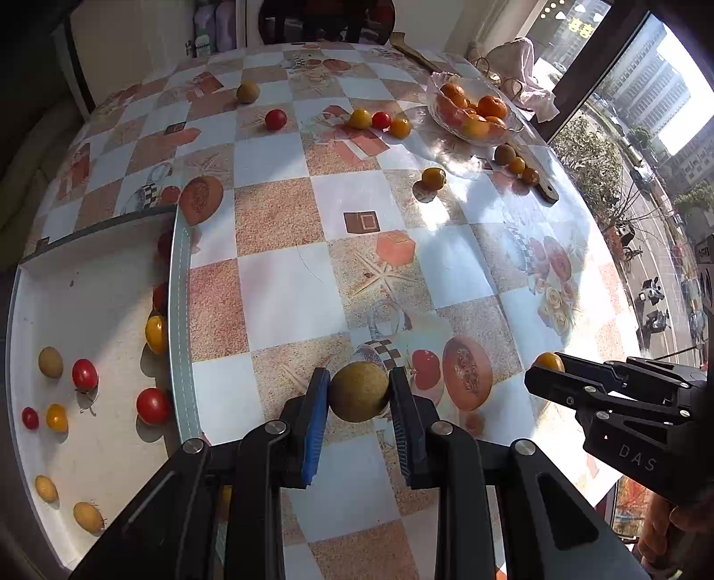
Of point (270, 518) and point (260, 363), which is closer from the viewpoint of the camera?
point (270, 518)

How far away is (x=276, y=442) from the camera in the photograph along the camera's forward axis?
0.071 metres

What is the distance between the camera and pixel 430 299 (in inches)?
7.56

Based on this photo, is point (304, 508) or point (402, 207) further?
point (402, 207)

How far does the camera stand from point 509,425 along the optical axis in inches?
6.76

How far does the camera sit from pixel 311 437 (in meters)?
0.078

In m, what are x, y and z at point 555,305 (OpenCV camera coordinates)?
(0.187, 0.001, 0.215)

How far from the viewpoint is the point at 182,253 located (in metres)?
0.149

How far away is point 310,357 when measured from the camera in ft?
0.541

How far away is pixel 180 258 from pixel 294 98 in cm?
23.3

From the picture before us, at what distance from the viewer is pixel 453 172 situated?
0.796 ft

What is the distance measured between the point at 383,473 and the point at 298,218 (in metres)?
0.185

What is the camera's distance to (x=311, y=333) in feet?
0.557

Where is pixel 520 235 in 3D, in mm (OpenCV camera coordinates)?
(159, -68, 233)

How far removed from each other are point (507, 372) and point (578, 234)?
0.738ft

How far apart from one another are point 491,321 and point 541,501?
16.7 centimetres

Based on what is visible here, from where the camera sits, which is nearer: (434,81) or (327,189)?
(327,189)

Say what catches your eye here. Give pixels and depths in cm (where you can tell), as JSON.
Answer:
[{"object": "round tan-brown fruit", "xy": [359, 390], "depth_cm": 10.7}, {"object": "white tray", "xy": [103, 286]}]
